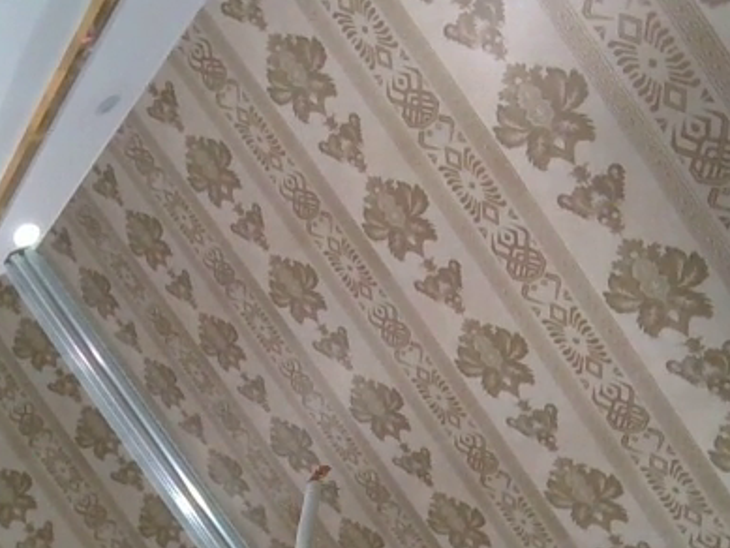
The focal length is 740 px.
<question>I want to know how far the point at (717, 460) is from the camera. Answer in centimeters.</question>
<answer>52.3</answer>
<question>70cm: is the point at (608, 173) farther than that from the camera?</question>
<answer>No.</answer>
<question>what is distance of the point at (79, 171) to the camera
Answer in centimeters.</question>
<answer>76.4</answer>
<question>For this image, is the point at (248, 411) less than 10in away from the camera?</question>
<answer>No.</answer>
